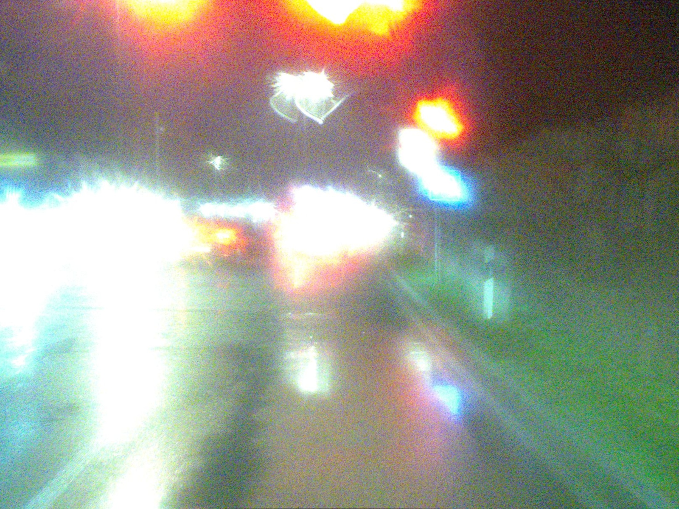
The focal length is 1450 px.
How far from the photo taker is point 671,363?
12002 millimetres

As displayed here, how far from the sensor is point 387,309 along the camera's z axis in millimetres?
28692

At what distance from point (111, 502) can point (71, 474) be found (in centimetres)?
85

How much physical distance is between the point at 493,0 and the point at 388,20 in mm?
2068

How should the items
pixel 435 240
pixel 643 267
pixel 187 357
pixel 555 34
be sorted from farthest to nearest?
pixel 555 34, pixel 435 240, pixel 187 357, pixel 643 267

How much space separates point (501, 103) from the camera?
2848 cm

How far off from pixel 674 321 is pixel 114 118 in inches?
1105

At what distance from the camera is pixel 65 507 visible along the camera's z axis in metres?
7.58

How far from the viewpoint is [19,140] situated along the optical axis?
37.9 m

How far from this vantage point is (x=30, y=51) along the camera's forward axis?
3770cm

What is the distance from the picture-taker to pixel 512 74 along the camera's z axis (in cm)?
2832

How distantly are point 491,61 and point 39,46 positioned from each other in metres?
14.3

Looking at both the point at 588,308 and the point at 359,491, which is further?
the point at 588,308

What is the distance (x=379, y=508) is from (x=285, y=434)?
2478 millimetres

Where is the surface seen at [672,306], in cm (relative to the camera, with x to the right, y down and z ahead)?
(277, 43, 1214)

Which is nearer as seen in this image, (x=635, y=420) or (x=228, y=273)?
(x=635, y=420)

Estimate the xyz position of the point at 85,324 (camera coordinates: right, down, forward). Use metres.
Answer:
(-6.69, 1.83, 38.29)

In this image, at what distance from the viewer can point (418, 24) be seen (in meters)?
28.4

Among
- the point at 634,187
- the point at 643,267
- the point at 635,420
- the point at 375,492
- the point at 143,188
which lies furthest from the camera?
the point at 143,188

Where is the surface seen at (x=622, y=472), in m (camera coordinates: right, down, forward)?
(1.71, 1.31, 8.80)

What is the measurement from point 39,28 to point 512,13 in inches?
578

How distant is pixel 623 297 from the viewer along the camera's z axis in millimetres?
14413

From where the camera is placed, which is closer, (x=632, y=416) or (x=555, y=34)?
(x=632, y=416)
